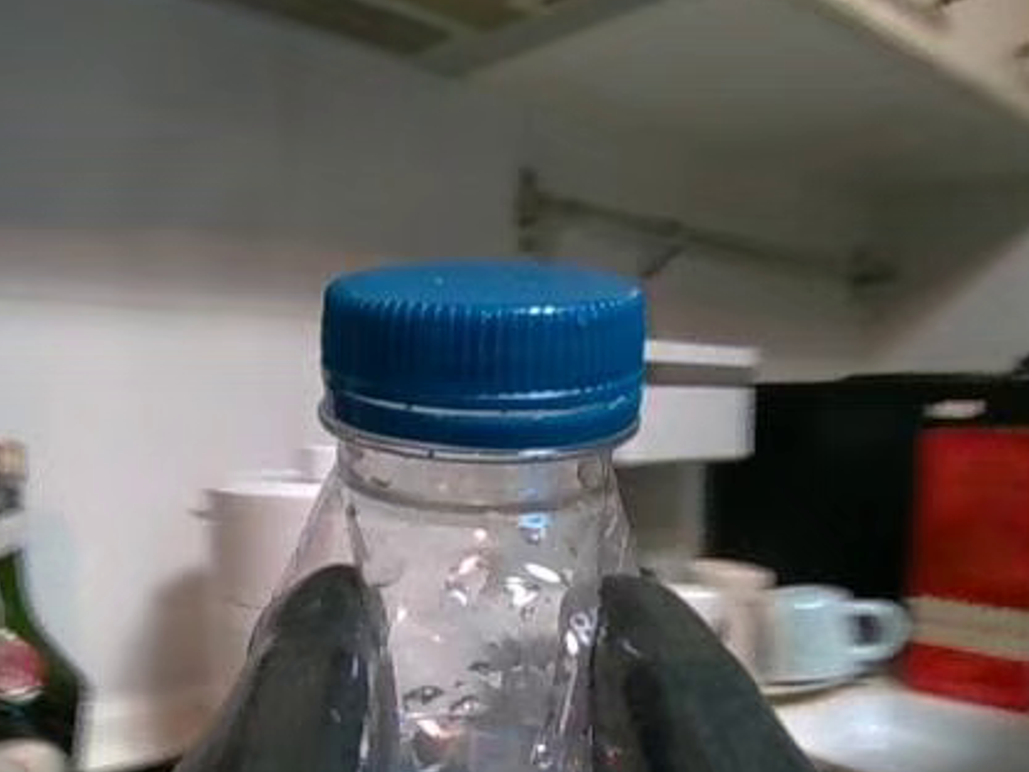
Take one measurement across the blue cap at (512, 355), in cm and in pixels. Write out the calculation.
Actual size ≈ 2.9 cm
Opposite edges: (322, 355), (642, 355)
Apparent size = 642 - 322 = 320 px
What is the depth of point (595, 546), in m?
0.094
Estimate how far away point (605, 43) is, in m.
0.795
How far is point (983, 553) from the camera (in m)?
0.874
